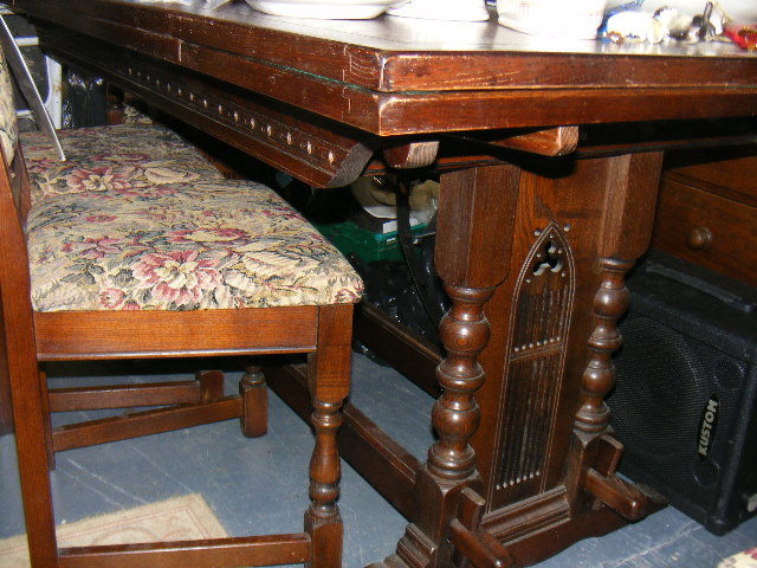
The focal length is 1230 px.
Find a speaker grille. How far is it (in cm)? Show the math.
Location: (674, 406)
Opposite edges: (653, 321), (696, 501)
Size in the image = √((696 − 653)² + (501 − 321)²) = 185 px
Real size ≈ 29.8 cm
Distance from the camera = focal length × real size ÷ size in the image = 1230 × 29.8 ÷ 185 = 198.1 cm
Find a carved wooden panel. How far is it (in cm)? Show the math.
Location: (535, 361)
Opposite edges: (516, 491), (554, 224)
Size in the image = √((554 − 516)² + (491 − 224)²) = 270 px
Real size ≈ 38.8 cm
Distance from the camera = focal length × real size ÷ size in the image = 1230 × 38.8 ÷ 270 = 176.8 cm
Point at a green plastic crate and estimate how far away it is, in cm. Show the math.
Location: (364, 240)
Opposite edges: (316, 227), (400, 249)
Size in the image = √((400 − 316)² + (249 − 227)²) = 87 px
Real size ≈ 19.2 cm
Distance from the camera = focal length × real size ÷ size in the image = 1230 × 19.2 ÷ 87 = 271.4 cm
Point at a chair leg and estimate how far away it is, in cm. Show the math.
Location: (34, 468)
Opposite edges: (27, 375), (44, 567)
Size in the image = √((44 − 27)² + (567 − 375)²) = 193 px
Real size ≈ 25.1 cm
Distance from the camera = focal length × real size ÷ size in the image = 1230 × 25.1 ÷ 193 = 160.0 cm
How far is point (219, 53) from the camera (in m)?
1.489
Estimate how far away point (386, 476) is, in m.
1.872
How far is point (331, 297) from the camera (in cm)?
157.8
